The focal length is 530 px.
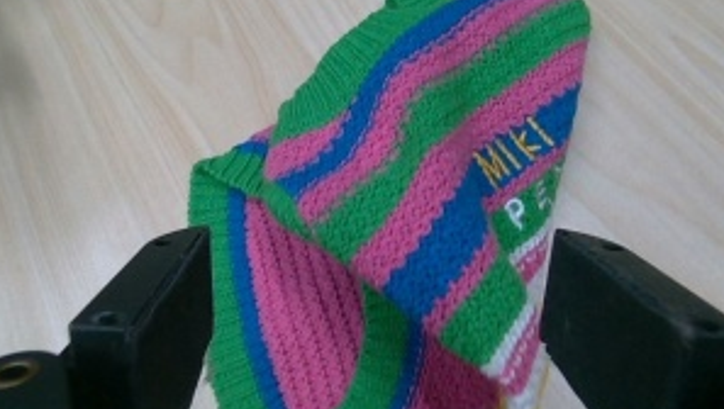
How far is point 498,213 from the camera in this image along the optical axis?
0.186 metres

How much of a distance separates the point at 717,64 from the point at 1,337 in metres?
0.310

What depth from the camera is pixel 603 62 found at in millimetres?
229

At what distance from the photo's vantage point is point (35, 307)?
205mm

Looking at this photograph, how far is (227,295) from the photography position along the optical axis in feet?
0.650

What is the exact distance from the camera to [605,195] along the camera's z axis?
206 mm

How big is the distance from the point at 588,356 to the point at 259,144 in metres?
0.160

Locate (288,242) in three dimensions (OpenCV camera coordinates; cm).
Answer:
(-2.9, 1.5, 20.4)

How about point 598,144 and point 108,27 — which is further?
point 108,27

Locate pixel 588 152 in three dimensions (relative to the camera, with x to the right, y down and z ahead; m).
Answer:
(0.088, -0.020, 0.213)

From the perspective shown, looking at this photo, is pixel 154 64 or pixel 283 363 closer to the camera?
pixel 283 363

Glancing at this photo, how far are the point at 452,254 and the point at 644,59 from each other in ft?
0.456

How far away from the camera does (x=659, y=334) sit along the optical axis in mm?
72

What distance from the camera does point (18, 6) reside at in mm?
272

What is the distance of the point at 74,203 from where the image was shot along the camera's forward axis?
22.3 centimetres

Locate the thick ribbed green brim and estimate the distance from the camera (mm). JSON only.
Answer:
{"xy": [230, 332], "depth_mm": 192}

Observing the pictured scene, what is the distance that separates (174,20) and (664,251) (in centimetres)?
23.6

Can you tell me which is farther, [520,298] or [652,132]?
[652,132]
